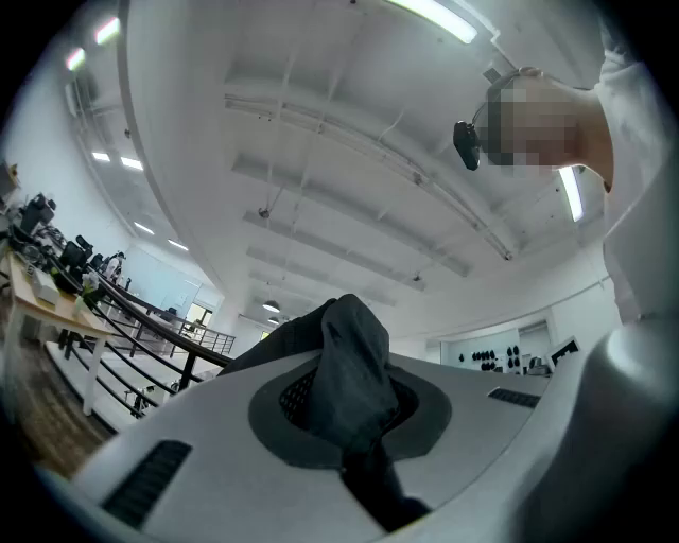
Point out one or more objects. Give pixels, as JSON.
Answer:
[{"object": "garment", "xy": [355, 371]}]

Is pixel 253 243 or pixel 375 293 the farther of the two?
pixel 375 293

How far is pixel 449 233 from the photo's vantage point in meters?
2.73

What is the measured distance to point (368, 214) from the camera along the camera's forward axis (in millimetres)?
2872

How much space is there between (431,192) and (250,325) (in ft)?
26.41

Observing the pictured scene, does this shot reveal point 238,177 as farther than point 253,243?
No

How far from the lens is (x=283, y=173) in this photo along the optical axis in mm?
2412

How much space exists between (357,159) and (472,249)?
292.3cm

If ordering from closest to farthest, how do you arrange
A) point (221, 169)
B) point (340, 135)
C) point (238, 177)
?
point (340, 135) < point (221, 169) < point (238, 177)

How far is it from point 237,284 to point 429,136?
6.12 meters

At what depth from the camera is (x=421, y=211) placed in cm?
249.1

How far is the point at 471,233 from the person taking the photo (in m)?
2.54

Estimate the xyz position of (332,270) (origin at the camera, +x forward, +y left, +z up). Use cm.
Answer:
(493.2, 26.4, -4.3)

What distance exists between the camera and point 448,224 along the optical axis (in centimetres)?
254.7

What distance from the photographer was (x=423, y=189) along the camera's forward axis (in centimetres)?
195.7

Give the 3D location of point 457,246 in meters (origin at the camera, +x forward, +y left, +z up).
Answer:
(2.865, -2.405, 0.476)

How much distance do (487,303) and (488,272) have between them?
0.80 meters

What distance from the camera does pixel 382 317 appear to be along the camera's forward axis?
6.49 meters
